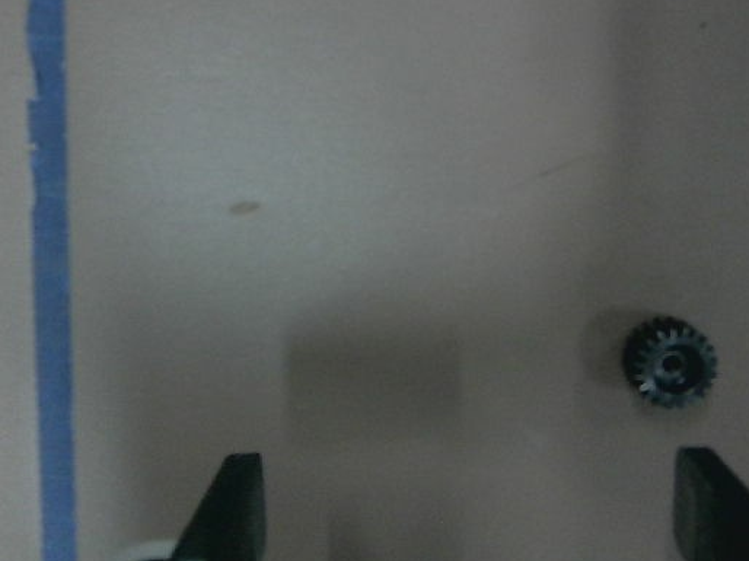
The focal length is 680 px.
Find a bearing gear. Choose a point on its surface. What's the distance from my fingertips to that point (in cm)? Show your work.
Where the fingertips would meet: at (464, 465), depth ≈ 16.0 cm
Bearing gear: at (668, 357), depth ≈ 17.8 cm
Ahead = object depth − fingertip depth = 17.8 − 16.0 = 1.8 cm
Right of the fingertips ≈ 5.5 cm
Down from the fingertips ≈ -2.2 cm
Distance = √(ahead² + right² + down²) = √(1.8² + 5.5² + (-2.2)²) = 6.2 cm
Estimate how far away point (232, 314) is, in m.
0.182
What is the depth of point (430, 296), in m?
0.181
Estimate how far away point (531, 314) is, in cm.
18.2
